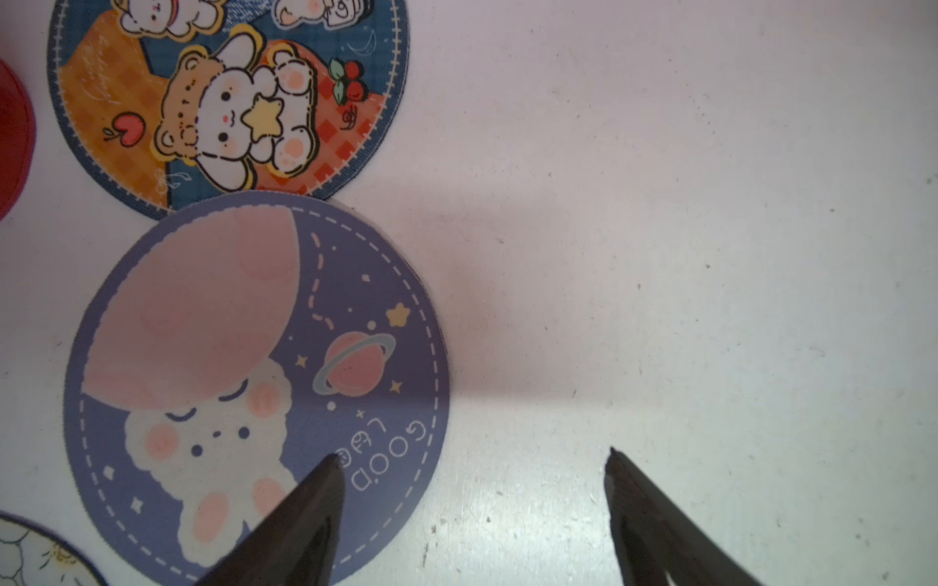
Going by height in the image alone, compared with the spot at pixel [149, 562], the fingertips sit higher.
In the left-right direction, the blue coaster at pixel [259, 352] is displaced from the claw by 10.1 cm left.
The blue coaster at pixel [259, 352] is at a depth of 15.8 cm.
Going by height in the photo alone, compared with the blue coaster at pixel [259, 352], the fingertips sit lower.
